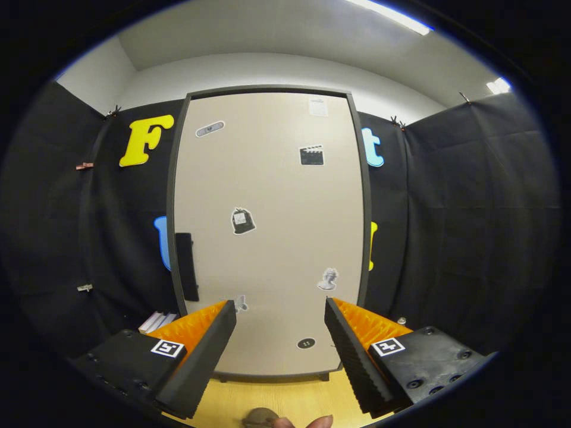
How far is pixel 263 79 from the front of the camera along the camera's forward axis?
0.98 meters

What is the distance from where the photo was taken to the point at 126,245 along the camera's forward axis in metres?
0.76

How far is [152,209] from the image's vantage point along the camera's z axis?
0.83m

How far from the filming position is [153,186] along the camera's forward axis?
0.84m

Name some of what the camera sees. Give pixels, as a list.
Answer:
- shoe cabinet (270, 232)
- dark vertical handle (187, 266)
- brownish shoe (260, 418)

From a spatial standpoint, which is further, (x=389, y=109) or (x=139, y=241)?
(x=389, y=109)

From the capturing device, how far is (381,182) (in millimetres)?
991

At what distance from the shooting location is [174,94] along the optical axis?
2.865 ft

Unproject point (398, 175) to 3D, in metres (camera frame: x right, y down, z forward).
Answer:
(0.675, -0.270, 1.013)

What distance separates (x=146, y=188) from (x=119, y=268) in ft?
1.72

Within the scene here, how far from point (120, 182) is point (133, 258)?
485mm

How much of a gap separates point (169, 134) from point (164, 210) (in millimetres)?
501

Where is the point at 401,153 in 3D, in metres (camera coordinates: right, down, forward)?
(0.731, -0.442, 1.017)

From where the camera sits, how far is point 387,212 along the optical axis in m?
0.99

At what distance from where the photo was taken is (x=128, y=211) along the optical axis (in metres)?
0.79

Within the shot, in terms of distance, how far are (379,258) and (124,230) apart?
4.593 ft
